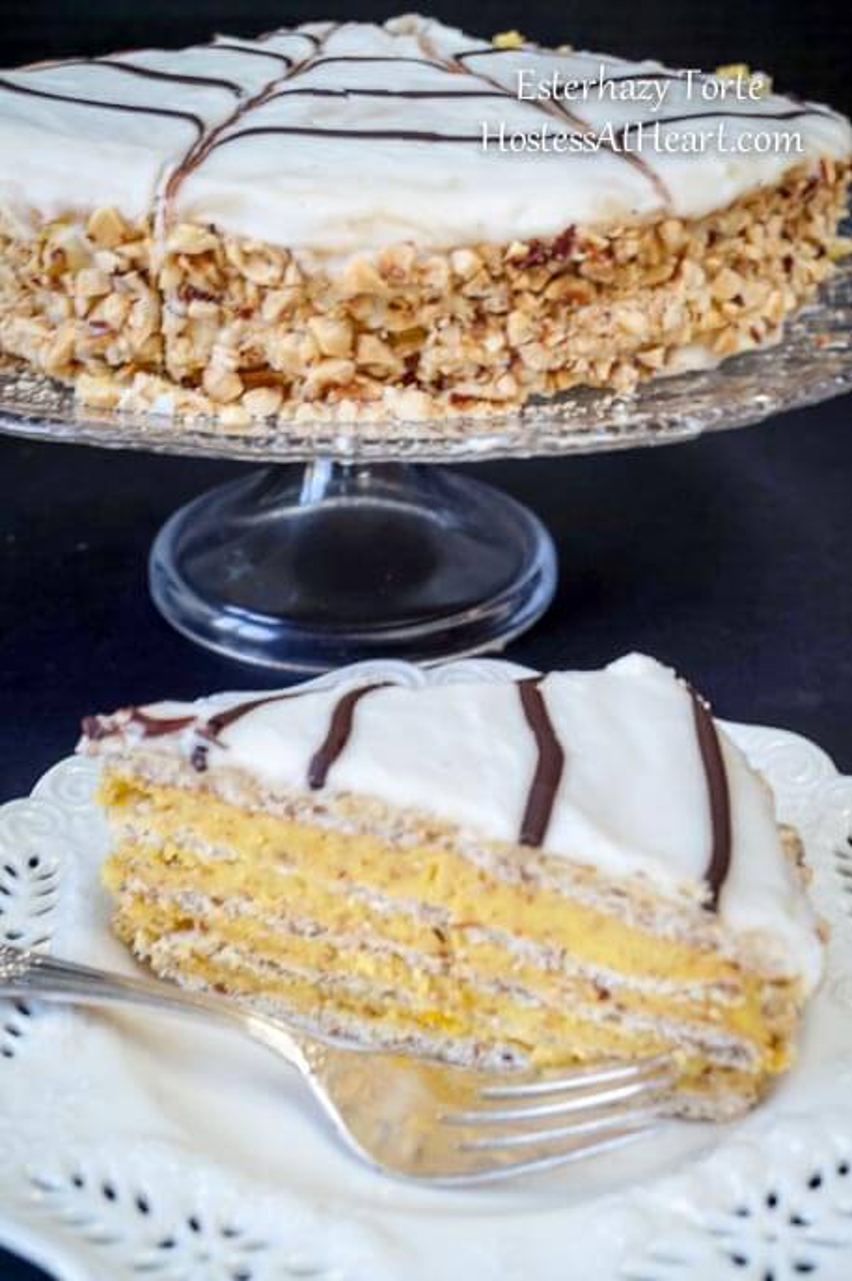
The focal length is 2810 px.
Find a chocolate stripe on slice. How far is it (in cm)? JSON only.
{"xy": [714, 798], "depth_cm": 52.5}
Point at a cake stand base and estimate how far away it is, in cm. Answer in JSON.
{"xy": [351, 565], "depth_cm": 74.8}
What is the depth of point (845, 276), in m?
0.750
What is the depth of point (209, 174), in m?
0.643
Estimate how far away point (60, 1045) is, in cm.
51.1
